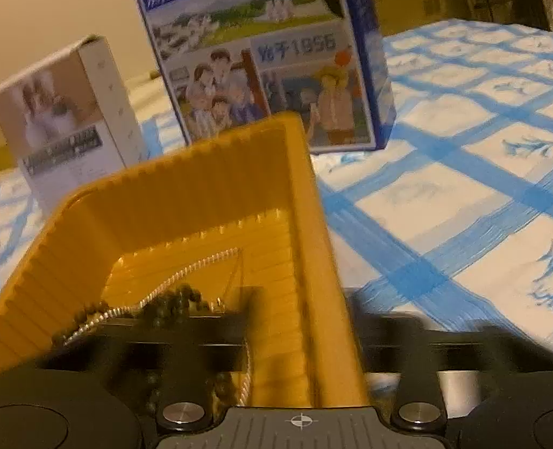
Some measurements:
Under 20 cm from the camera, the spot at [116, 266]? Return JSON.
Answer:
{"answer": false}
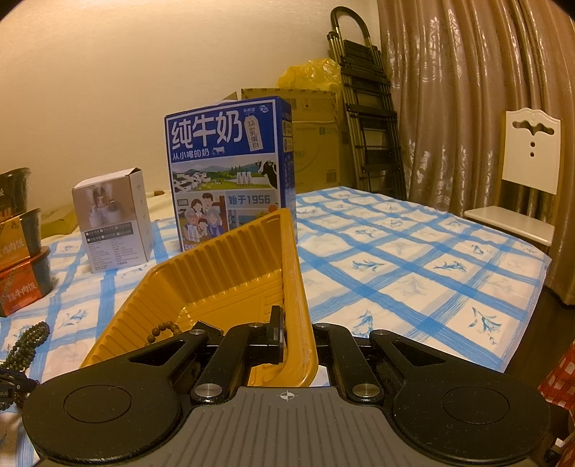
Under 190 cm from the camera, the spot at [266, 73]? Return JSON.
Answer:
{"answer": true}
